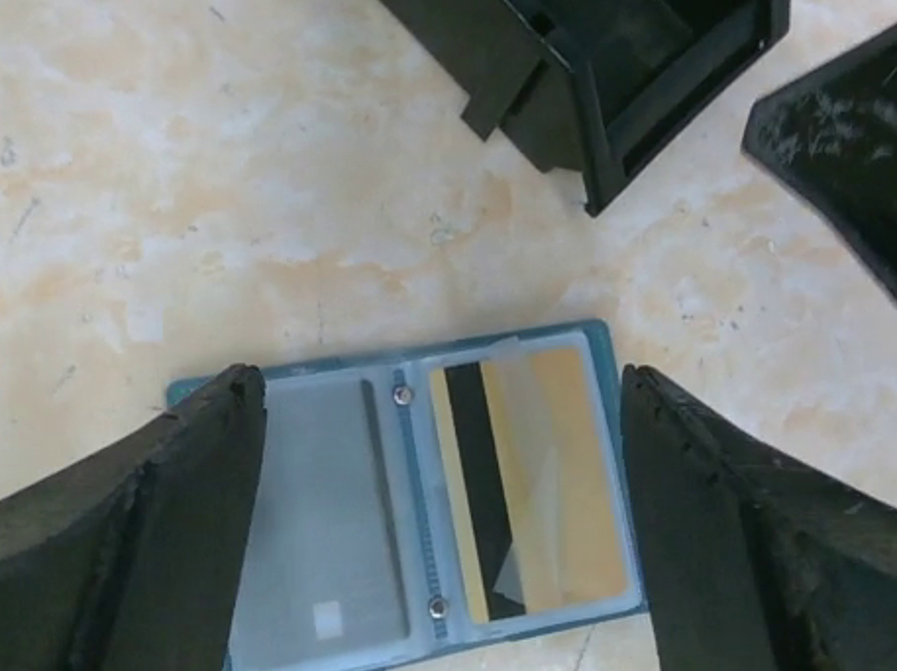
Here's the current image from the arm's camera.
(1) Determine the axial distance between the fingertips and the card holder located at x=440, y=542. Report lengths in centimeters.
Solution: Approximately 3.3cm
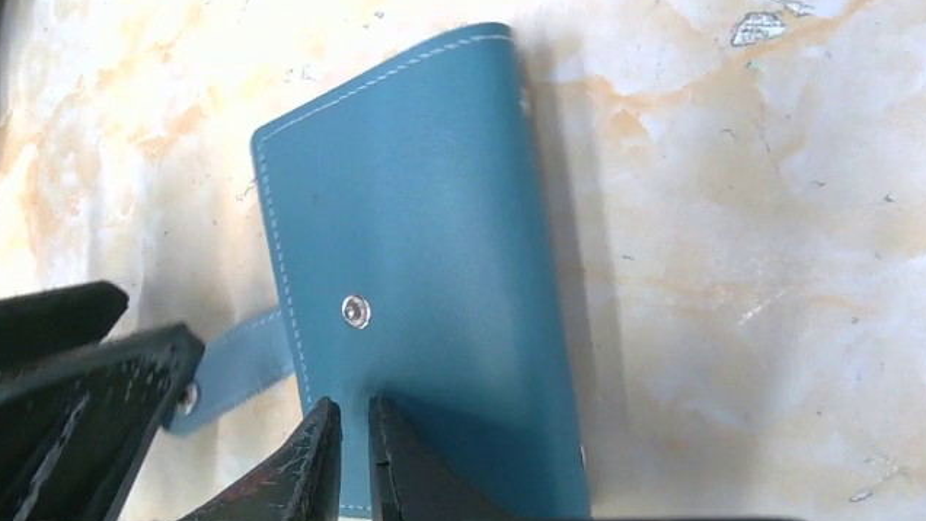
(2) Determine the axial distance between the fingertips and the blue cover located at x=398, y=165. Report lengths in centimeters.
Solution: Approximately 3.2cm
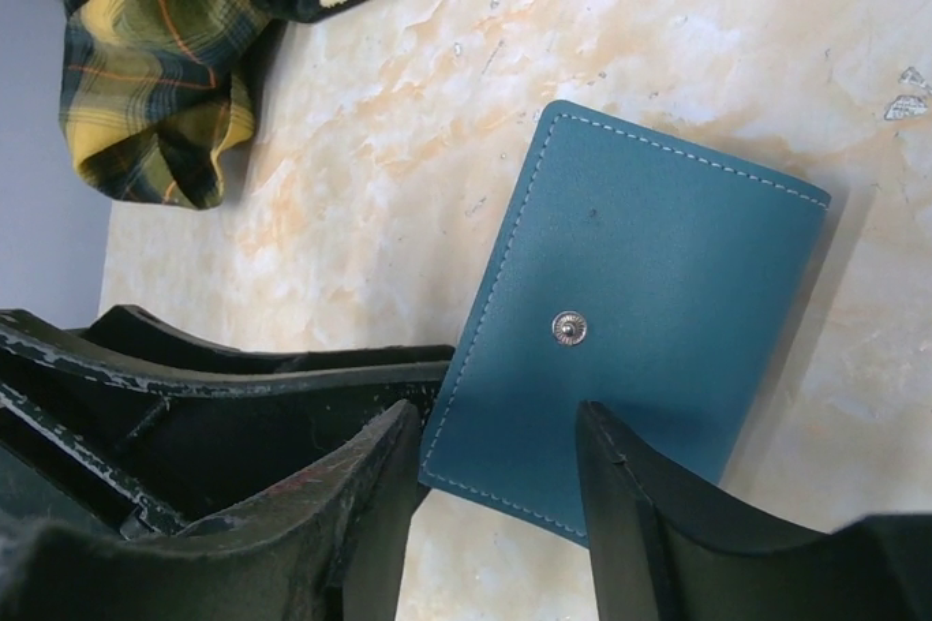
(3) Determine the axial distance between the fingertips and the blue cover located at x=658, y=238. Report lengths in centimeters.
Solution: Approximately 2.7cm
